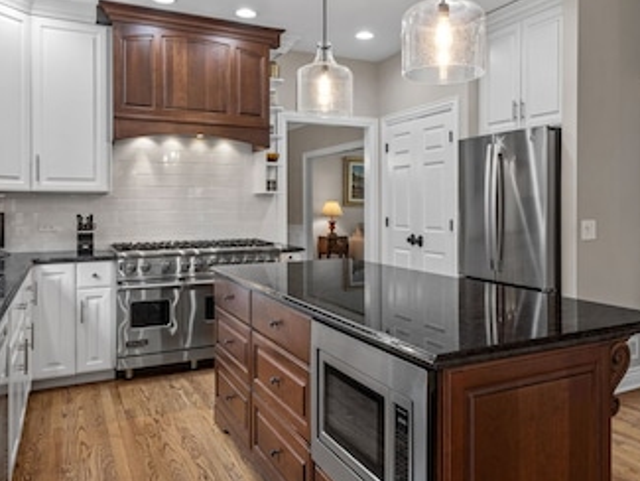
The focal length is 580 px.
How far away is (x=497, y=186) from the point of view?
4108 mm

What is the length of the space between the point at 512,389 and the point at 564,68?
2.81 metres

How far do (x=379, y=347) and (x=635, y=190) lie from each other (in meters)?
2.99

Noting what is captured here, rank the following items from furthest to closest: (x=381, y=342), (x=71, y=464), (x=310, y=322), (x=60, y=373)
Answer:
(x=60, y=373) > (x=71, y=464) > (x=310, y=322) > (x=381, y=342)

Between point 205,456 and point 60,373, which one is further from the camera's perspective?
point 60,373

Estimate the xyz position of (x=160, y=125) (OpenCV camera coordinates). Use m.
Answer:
(-1.20, -0.89, 4.48)

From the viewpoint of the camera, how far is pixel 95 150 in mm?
4395

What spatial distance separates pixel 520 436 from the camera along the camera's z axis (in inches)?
61.0

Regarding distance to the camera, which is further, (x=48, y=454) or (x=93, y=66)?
(x=93, y=66)

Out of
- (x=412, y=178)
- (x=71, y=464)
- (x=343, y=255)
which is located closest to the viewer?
(x=71, y=464)

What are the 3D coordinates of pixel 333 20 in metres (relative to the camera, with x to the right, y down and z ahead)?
(0.12, -1.74, 4.51)

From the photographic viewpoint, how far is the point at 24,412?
342cm

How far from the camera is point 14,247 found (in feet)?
14.6

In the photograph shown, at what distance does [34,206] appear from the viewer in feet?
14.7

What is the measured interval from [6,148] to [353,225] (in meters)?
5.63

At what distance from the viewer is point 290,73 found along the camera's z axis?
5.34 metres

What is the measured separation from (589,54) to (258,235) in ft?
10.2

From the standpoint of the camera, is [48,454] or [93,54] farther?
[93,54]

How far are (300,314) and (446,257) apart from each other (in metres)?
2.83

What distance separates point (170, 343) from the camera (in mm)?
4431

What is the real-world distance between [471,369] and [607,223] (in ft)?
9.01

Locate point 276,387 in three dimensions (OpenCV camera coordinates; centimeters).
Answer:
(-17, 60, 245)

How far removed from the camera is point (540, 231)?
3.75 metres
